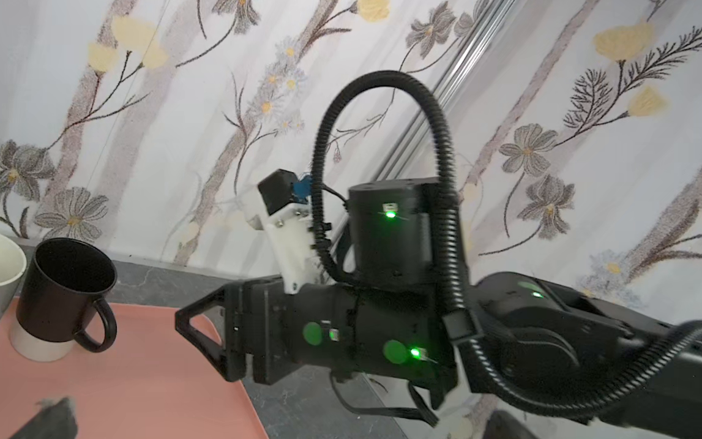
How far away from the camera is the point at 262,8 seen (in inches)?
24.41

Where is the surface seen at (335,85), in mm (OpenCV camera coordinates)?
(-35, -247, 794)

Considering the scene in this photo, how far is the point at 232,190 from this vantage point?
2.511 ft

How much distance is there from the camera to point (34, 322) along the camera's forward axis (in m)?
0.377

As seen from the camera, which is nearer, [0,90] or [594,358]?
[594,358]

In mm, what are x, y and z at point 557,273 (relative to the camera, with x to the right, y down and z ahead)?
(338, 81, 783)

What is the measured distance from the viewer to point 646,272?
71.9 cm

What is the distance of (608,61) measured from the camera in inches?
31.46

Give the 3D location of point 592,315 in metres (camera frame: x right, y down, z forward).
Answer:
(0.133, 0.049, 0.268)

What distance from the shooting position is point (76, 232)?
1.963 ft

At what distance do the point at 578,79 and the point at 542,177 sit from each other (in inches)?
6.99

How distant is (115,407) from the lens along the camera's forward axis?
42.4 centimetres

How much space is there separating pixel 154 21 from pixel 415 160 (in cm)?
62.9

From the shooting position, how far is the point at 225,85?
0.647 m

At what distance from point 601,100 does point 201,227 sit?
0.745 m

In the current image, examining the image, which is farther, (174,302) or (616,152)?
(616,152)

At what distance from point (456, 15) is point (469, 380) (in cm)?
80.5

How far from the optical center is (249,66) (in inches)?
25.85

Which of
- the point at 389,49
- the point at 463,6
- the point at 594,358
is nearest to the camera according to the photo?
the point at 594,358

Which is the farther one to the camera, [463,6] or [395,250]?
[463,6]

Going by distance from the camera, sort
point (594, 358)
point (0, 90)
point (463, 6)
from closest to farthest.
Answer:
point (594, 358) → point (0, 90) → point (463, 6)

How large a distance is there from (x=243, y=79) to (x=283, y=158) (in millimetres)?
187

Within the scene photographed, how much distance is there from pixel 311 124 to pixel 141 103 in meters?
0.335
